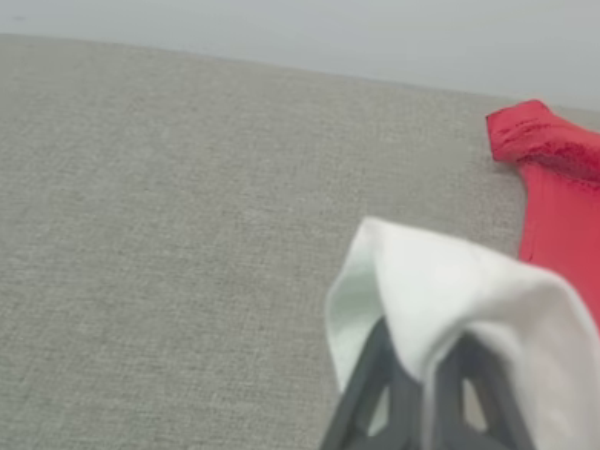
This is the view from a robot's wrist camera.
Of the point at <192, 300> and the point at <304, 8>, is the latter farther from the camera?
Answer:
yes
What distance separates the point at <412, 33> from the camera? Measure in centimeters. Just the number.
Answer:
65.6
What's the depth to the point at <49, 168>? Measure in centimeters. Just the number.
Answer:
37.4
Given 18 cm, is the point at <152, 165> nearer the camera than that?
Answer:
no
